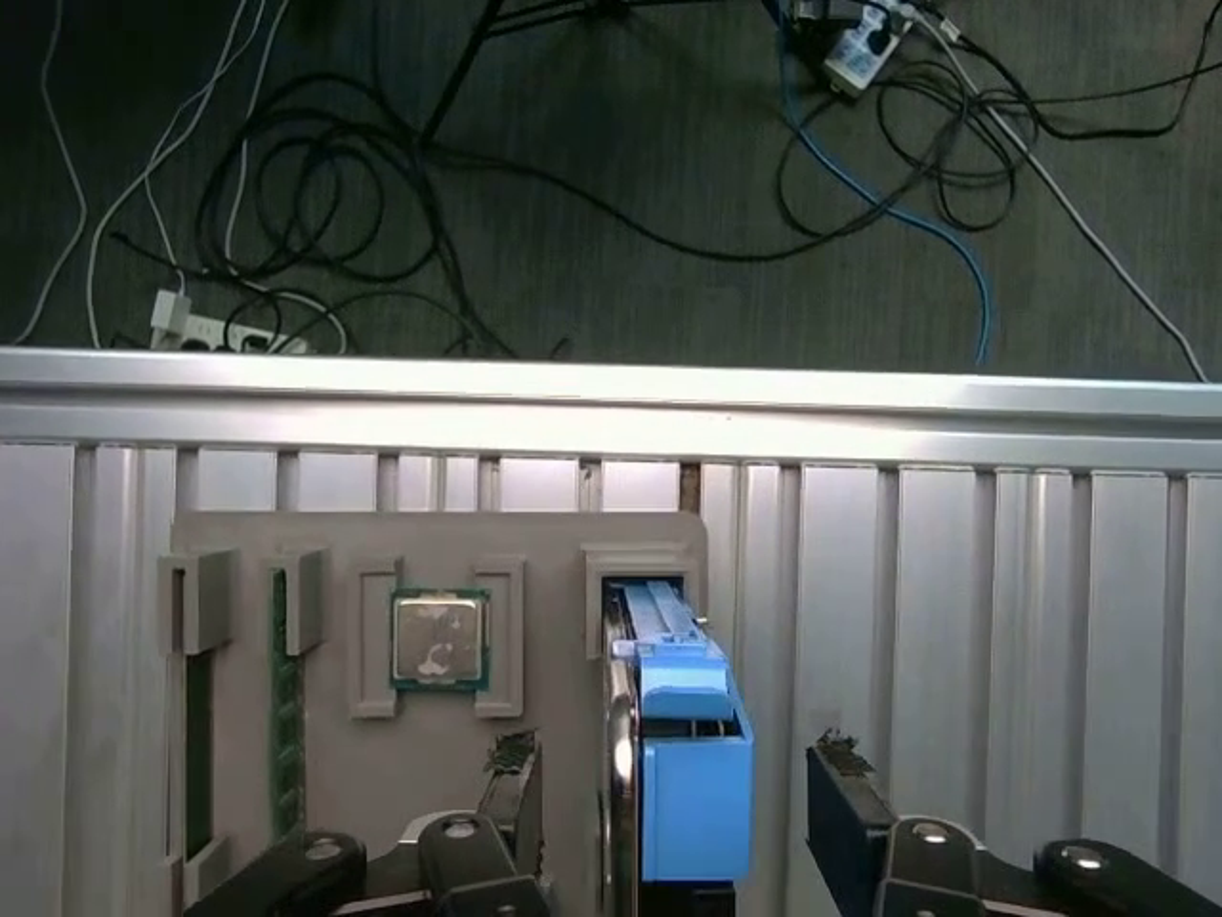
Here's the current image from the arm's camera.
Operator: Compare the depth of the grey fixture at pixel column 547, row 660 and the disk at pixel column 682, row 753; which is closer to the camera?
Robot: the disk
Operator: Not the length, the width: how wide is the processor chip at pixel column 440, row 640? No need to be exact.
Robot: 4 cm
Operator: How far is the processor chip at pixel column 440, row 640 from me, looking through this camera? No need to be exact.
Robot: 28 cm
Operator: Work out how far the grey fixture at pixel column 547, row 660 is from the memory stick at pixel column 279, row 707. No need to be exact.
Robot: 10 cm
